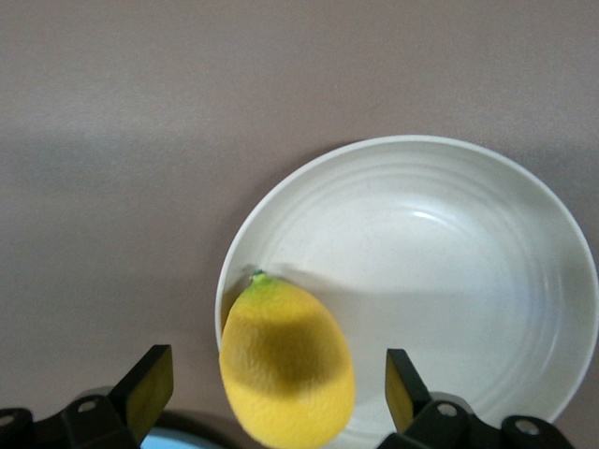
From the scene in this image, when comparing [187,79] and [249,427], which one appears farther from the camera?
[187,79]

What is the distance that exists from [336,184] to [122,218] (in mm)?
127

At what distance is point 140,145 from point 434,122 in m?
0.162

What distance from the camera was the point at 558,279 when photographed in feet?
0.605

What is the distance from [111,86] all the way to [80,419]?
170mm

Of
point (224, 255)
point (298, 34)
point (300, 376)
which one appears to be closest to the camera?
point (300, 376)

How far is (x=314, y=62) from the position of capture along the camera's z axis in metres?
0.189

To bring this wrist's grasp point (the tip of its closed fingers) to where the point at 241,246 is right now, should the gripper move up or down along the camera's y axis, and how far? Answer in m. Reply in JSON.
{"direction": "up", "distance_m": 0.053}

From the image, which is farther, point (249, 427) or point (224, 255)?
point (224, 255)

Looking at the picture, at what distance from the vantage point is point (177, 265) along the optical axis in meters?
0.216

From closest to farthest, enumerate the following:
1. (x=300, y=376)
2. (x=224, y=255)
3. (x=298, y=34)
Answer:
(x=300, y=376) < (x=298, y=34) < (x=224, y=255)

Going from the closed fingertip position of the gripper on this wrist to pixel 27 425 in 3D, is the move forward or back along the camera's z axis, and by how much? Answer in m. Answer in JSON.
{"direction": "back", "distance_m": 0.067}

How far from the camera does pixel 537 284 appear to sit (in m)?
0.190

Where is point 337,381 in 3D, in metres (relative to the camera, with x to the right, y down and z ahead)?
(0.016, 0.070, 0.165)

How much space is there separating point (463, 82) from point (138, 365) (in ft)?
0.648

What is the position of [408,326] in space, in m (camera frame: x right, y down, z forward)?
(0.061, 0.056, 0.207)

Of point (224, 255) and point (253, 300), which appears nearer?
point (253, 300)

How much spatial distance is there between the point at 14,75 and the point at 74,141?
0.046 meters

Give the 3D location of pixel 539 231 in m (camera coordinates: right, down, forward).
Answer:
(0.118, 0.001, 0.180)

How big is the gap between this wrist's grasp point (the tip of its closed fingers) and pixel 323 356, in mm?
20

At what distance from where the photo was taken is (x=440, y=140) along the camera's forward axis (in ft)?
0.553

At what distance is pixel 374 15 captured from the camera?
18.3cm

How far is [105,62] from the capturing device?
19.5 cm

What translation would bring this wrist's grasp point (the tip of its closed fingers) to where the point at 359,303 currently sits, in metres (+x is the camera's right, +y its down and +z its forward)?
(0.043, -0.020, 0.042)

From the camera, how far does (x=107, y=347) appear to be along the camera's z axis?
0.755 ft

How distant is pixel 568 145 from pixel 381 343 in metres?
0.147

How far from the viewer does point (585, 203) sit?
0.194m
